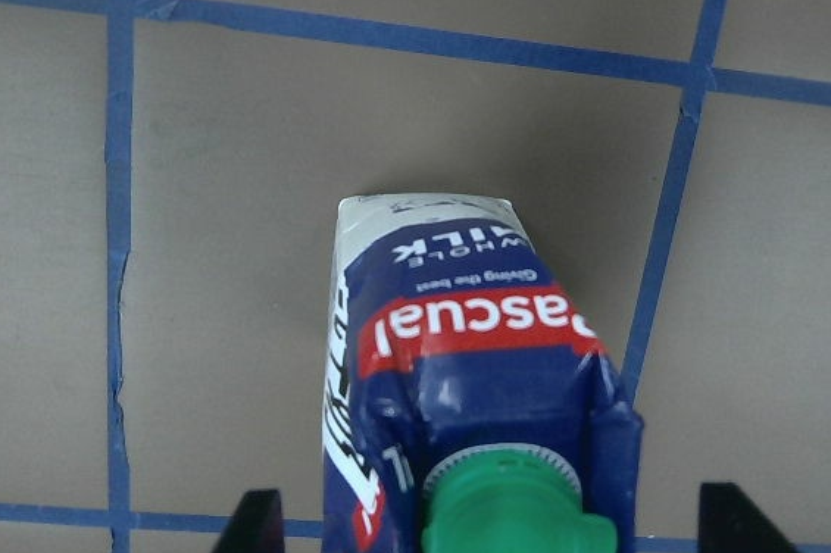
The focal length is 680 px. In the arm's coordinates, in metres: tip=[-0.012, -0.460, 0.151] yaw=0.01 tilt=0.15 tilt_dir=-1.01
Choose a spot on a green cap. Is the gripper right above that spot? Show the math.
Green cap: pixel (519, 547)
Spot straight below the gripper: (435, 300)
Gap right in the image ≈ 0.001 m
Gap up in the image ≈ 0.014 m (measured in the arm's xy plane; from this camera angle, the point appears below the landing spot)
Image right, in the arm's axes = (cos(yaw), sin(yaw)) = (cos(0.01), sin(0.01)) = (1.000, 0.010)
Image up, in the arm's axes = (-sin(yaw), cos(yaw)) = (-0.010, 1.000)
Move = gap right × image right + gap up × image up = 0.001 × (1.000, 0.010) + 0.014 × (-0.010, 1.000) = (0.001, 0.014) m
Goal = tip + move = (-0.012, -0.460) + (0.001, 0.014) = (-0.011, -0.446) m
Distance to move = √(0.001² + 0.014²) = 0.014 m
Lined up (within 0.02 m)? 0.014 < 0.02, so yes
